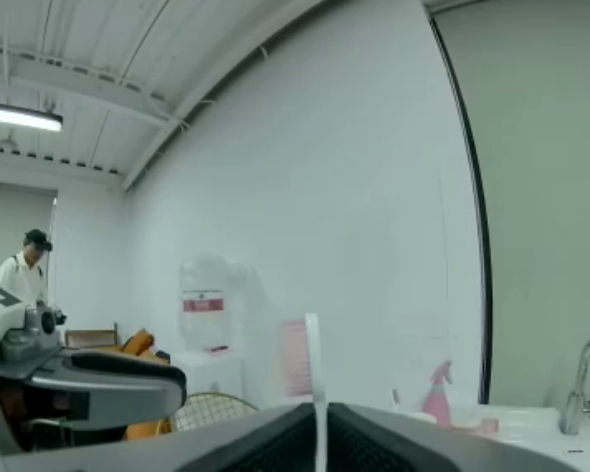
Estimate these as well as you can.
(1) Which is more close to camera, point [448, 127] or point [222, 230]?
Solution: Point [448, 127].
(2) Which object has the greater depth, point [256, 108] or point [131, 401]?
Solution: Point [256, 108].
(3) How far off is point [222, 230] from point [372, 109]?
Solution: ~1.06 meters.
